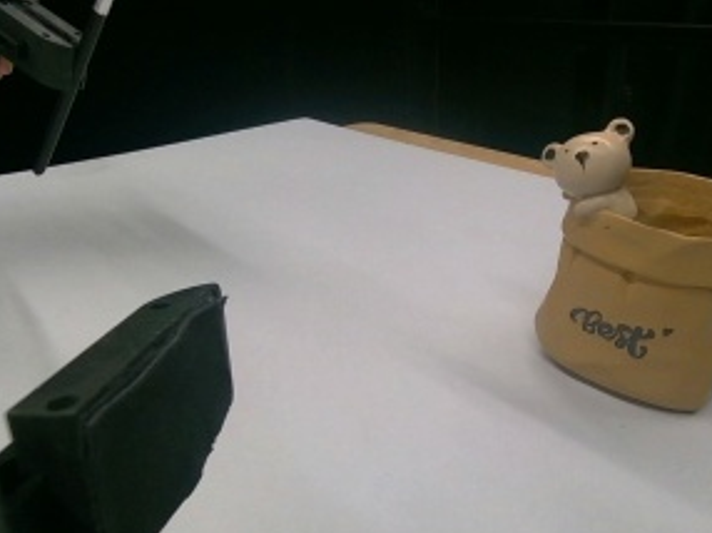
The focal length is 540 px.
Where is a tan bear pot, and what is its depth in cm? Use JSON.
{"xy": [655, 290], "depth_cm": 19.5}
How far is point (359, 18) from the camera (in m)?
1.433
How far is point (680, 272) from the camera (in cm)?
18.8
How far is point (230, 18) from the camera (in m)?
1.208
